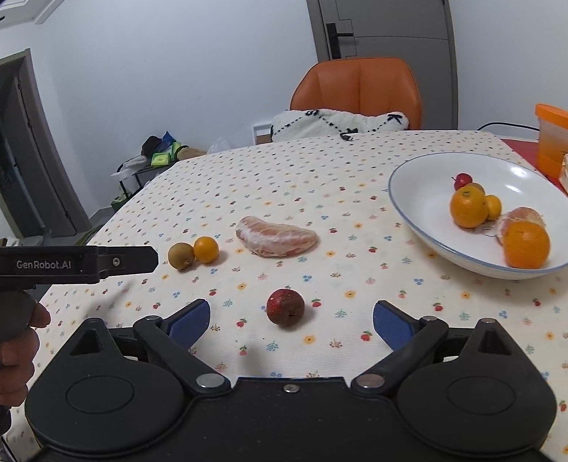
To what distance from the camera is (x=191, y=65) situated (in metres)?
1.516

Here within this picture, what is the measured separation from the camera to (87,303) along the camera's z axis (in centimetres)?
23.8

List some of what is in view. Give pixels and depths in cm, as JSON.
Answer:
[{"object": "brownish round fruit", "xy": [180, 256], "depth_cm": 24.6}, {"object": "peeled pomelo segment", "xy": [276, 235], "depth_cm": 23.7}, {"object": "white bowl", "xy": [422, 200], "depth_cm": 25.3}, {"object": "small dark red fruit", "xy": [285, 307], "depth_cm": 17.2}]

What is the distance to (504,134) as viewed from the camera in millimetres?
913

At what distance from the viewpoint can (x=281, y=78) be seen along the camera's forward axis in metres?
1.513

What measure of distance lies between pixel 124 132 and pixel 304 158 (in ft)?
6.788

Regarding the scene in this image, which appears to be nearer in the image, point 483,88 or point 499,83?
point 499,83

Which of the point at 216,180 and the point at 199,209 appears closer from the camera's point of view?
the point at 199,209

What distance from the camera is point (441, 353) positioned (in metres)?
0.076

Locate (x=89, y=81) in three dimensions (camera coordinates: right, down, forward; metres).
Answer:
(-1.641, -1.262, 1.595)

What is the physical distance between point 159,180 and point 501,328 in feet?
1.880

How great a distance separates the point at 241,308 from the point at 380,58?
0.968m

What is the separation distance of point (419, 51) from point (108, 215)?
2965mm

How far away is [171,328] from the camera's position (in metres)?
0.094

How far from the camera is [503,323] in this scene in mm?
134

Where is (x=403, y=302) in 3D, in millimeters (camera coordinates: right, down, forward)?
(84, 50, 175)

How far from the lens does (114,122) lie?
5.937 ft

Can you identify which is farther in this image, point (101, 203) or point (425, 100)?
point (101, 203)
